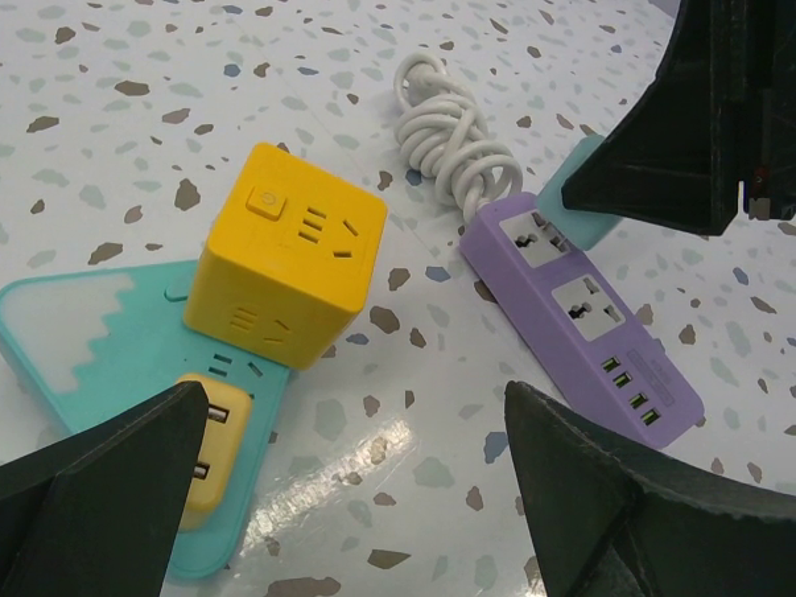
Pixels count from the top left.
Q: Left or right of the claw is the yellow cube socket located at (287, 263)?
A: left
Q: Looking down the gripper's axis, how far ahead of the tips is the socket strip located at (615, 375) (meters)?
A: about 0.066 m
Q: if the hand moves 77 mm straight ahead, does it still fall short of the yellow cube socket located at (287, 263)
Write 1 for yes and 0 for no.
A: 0
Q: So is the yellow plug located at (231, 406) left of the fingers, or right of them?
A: left
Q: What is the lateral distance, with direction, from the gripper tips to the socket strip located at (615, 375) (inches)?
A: right: 5.0 in
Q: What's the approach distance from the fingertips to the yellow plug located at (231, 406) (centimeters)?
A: about 0.5 cm
